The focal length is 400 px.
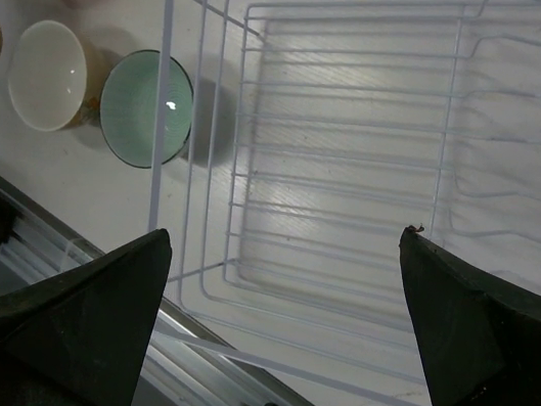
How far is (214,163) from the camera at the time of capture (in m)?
0.430

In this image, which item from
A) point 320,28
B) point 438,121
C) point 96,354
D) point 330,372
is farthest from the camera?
point 330,372

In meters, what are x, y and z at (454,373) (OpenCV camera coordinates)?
(0.045, 0.042, 0.097)

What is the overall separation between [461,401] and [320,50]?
0.332 m

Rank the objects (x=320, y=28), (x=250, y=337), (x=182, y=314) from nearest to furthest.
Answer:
1. (x=320, y=28)
2. (x=250, y=337)
3. (x=182, y=314)

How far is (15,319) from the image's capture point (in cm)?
7.5

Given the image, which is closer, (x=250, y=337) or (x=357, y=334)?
(x=357, y=334)

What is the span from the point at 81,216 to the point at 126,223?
71 mm

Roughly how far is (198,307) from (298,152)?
20.6 centimetres

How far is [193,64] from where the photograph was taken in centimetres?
42.9

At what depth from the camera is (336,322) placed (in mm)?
391

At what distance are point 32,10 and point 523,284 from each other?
63.0cm

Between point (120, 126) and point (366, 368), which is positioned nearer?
point (366, 368)

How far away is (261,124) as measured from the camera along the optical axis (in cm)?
40.4

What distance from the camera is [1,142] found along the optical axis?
56.1 cm

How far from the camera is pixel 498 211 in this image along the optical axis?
0.323 metres

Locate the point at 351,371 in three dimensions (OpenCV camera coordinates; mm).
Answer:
(78, 164, 389)

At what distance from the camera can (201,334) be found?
0.455 m

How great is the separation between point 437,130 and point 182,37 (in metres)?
0.282

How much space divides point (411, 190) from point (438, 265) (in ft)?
0.844

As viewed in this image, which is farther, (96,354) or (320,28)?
(320,28)

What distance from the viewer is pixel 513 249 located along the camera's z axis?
321 mm

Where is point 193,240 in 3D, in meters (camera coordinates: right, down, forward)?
(-0.083, 0.041, 0.449)
